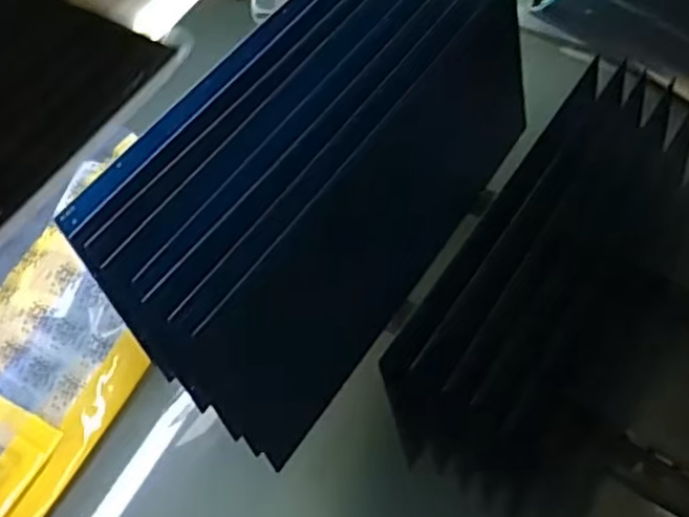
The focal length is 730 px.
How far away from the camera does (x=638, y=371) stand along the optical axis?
579 mm

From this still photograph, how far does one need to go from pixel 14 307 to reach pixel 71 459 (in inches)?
5.70

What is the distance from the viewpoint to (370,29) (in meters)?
0.56

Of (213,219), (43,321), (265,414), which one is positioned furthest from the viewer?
(43,321)

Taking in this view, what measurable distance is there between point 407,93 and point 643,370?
272 millimetres

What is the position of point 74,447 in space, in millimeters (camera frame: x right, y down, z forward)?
(-208, 145, 544)

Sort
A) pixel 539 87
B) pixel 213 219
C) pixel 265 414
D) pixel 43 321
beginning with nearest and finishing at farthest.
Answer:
pixel 213 219 < pixel 265 414 < pixel 43 321 < pixel 539 87

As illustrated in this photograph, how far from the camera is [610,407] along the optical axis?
578mm

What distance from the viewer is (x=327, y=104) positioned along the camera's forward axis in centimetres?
51.8

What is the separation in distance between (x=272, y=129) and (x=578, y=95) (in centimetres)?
22.3

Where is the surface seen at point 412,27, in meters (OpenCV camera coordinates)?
(0.050, -0.176, 0.557)

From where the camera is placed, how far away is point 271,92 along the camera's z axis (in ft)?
1.71

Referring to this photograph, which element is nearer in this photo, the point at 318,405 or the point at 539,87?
the point at 318,405

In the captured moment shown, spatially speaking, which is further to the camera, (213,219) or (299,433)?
(299,433)

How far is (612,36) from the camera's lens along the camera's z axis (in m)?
0.82

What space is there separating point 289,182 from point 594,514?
32.0 centimetres

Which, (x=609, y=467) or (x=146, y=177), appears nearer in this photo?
(x=146, y=177)

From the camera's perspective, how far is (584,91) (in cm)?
54.6

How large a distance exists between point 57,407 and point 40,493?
6.6 cm

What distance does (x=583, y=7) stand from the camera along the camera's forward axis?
0.82 m

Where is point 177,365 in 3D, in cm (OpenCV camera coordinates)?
(-12.4, 7.9, 53.2)

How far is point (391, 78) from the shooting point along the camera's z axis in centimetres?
53.2

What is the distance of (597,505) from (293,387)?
0.23 meters
